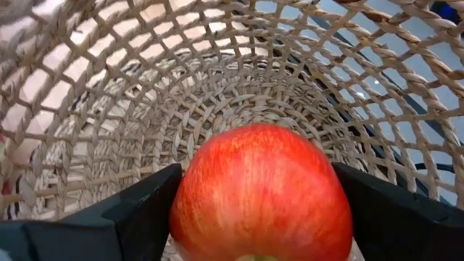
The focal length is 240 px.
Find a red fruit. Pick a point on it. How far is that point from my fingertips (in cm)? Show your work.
Where the fingertips would meet: pixel (256, 171), depth ≈ 10.9 cm
Red fruit: pixel (262, 206), depth ≈ 7.2 cm
Ahead = object depth - fingertip depth = 7.2 - 10.9 = -3.7 cm
Right of the fingertips ≈ -0.2 cm
Down from the fingertips ≈ 0.5 cm
Total distance = √(ahead² + right² + down²) = √((-3.7)² + (-0.2)² + 0.5²) = 3.7 cm
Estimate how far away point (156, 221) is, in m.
0.080
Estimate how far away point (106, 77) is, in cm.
21.3
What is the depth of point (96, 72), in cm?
20.1
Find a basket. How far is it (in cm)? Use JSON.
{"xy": [135, 75], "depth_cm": 23.7}
